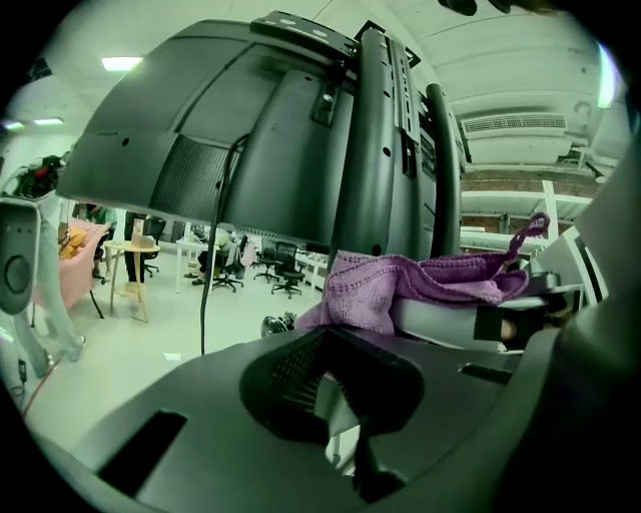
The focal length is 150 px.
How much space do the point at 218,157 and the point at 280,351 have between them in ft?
0.729

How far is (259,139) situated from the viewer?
0.152 m

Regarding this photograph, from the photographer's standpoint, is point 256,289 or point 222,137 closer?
point 222,137

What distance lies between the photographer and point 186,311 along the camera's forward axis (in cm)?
147.5

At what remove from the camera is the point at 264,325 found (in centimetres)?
109.5

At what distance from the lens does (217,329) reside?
1.434 metres

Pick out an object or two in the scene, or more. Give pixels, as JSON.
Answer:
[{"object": "dark grey TV stand column", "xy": [386, 149]}]

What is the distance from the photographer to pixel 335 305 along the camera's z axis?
106 millimetres

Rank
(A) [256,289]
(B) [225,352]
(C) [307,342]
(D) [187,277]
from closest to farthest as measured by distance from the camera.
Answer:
(B) [225,352]
(C) [307,342]
(D) [187,277]
(A) [256,289]

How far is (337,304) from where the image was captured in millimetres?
106

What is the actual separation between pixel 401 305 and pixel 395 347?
5.8 cm

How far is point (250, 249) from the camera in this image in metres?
2.511

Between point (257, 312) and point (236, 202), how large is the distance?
2.240 m

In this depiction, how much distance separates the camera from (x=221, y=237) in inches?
86.90

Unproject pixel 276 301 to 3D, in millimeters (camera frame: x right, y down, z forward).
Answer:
(-767, 840, 2532)

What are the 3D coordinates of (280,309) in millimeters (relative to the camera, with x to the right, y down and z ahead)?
(-632, 889, 2283)

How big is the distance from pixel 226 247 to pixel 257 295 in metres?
0.985
